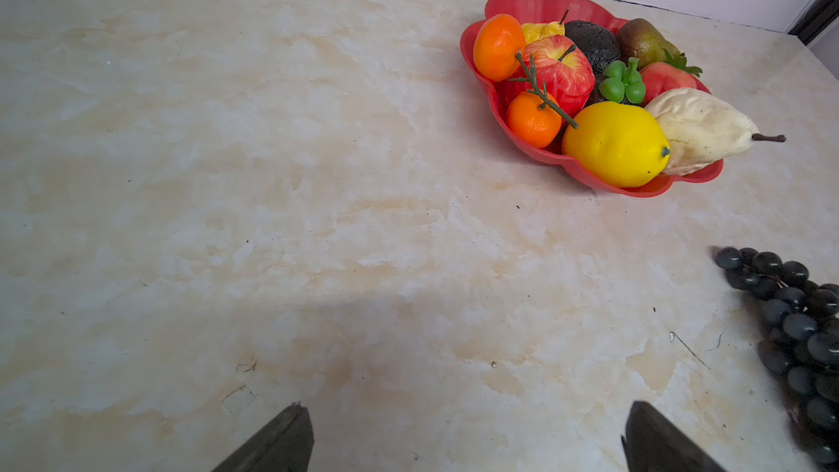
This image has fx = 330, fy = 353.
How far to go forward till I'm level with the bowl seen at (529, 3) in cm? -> around 34.7 cm
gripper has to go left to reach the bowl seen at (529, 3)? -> no
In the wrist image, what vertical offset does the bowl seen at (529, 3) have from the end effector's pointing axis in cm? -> 13.5 cm up
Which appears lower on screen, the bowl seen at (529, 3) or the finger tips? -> the finger tips
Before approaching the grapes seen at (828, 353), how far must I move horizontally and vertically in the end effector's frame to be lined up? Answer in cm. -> 25.2 cm to the right / 8.2 cm down
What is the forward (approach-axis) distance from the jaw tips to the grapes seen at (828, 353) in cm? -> around 10.8 cm
